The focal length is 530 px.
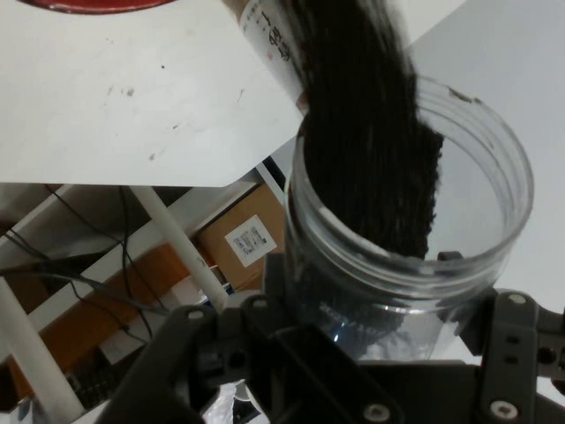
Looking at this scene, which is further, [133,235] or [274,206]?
[274,206]

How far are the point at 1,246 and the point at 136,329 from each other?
376 millimetres

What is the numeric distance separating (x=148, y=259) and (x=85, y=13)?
1094 mm

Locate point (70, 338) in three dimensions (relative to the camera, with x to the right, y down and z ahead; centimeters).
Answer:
(-52.8, 31.7, 133.7)

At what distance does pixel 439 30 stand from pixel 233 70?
496mm

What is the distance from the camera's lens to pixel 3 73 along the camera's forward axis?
279 millimetres

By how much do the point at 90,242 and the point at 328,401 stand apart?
1.643m

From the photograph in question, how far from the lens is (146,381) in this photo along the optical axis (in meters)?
0.108

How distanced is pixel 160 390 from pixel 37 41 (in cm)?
23.0

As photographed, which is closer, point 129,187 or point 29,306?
point 129,187

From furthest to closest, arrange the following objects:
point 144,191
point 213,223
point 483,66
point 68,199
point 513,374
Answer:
point 213,223 > point 68,199 > point 144,191 > point 483,66 > point 513,374

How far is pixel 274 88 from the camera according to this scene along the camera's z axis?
21.30 inches

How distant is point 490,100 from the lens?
0.805 meters

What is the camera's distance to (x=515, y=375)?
0.341 feet

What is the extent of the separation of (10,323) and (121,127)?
468 millimetres

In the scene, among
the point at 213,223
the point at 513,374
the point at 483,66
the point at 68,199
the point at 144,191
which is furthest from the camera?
the point at 213,223

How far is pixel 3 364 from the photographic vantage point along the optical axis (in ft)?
4.264

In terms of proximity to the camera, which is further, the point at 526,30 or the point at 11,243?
the point at 11,243

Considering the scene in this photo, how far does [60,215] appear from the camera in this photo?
132.2 cm

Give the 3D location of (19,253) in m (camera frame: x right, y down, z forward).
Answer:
(-0.674, 0.109, 1.380)

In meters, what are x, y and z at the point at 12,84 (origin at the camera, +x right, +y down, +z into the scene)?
(-0.145, -0.068, 0.290)

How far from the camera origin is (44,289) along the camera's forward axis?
148.4 cm

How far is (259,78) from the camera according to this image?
490mm
